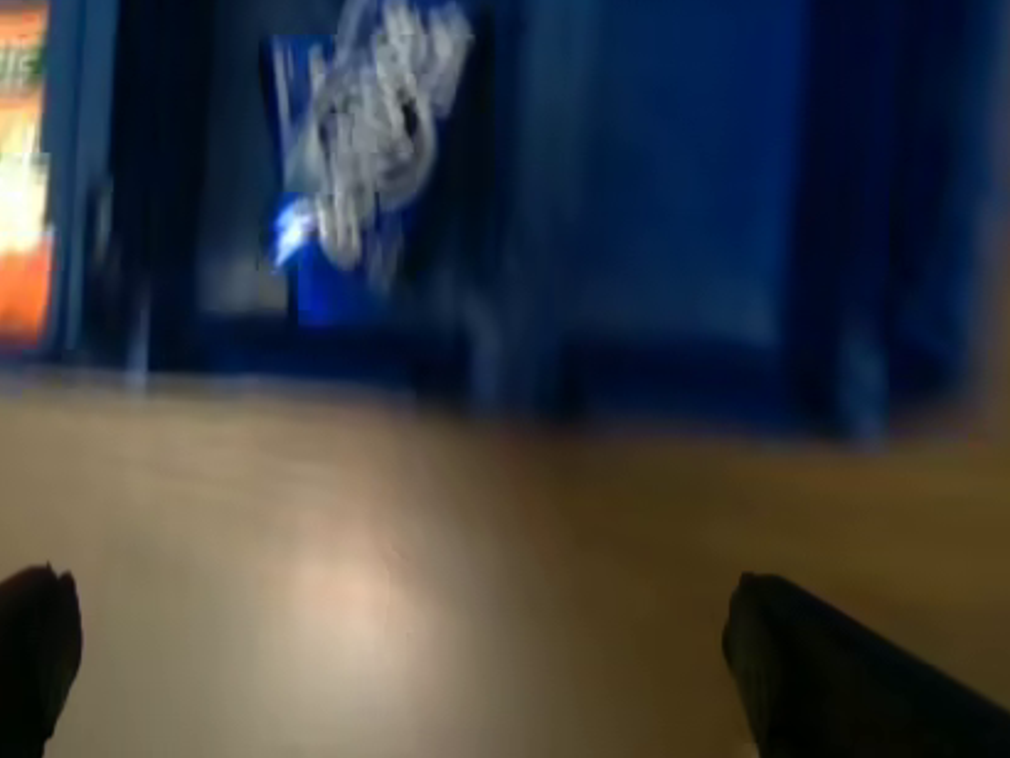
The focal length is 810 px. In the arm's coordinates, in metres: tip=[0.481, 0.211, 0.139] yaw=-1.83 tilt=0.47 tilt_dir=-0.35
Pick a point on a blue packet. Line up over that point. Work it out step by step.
Blue packet: pixel (363, 111)
Going straight down, the gripper lands at: (393, 411)
Error right in the picture: about -0.010 m
Error up in the picture: about 0.081 m
Picture right, in the arm's axes = (cos(yaw), sin(yaw)) = (cos(-1.83), sin(-1.83)) = (-0.256, -0.967)
Picture up, in the arm's axes = (-sin(yaw), cos(yaw)) = (0.967, -0.256)
Move = error right * picture right + error up * picture up = -0.010 * (-0.256, -0.967) + 0.081 * (0.967, -0.256) = (0.081, -0.011) m
Goal = tip + move = (0.481, 0.211) + (0.081, -0.011) = (0.562, 0.200) m
Distance to move = sqrt(0.081^2 + (-0.011)^2) = 0.082 m
Lined up already (within 0.02 m)? 0.082 >= 0.02, so no
